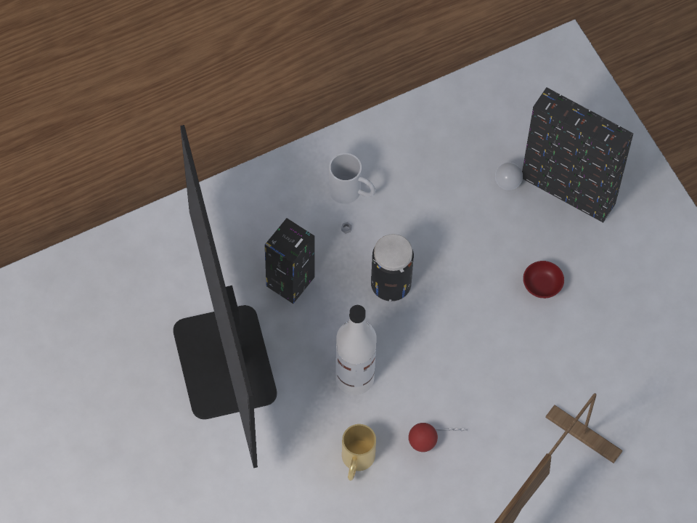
Please tell me the depth of the mug near (x=358, y=448) as seen from the camera.
[A] 2.4 metres
[B] 0.7 metres
[C] 1.3 metres
[D] 4.4 metres

D

I want to know how far the bottle near (x=356, y=354) is from the camera.
[A] 4.3 metres
[B] 2.5 metres

A

which of the jar near (x=392, y=267) and point (x=51, y=181) does the camera see from farther away
[A] point (x=51, y=181)
[B] the jar near (x=392, y=267)

A

How distant is the mug near (x=358, y=448) from point (x=436, y=127)?
[A] 0.7 metres
[B] 1.6 metres
[C] 3.4 metres
[D] 0.3 metres

A

Check whether the distance from the camera to the monitor near (x=218, y=338) exceeds 3 metres.
[A] Yes
[B] No

A

In this picture, how far from the camera is point (x=666, y=310)?
[A] 4.5 metres
[B] 2.4 metres
[C] 8.5 metres

A

Is point (x=194, y=401) further away from the camera than point (x=359, y=106)?
[A] No
[B] Yes

A

Determine whether point (x=254, y=344) is positioned at a distance of less than 10 metres from the camera.
[A] Yes
[B] No

A

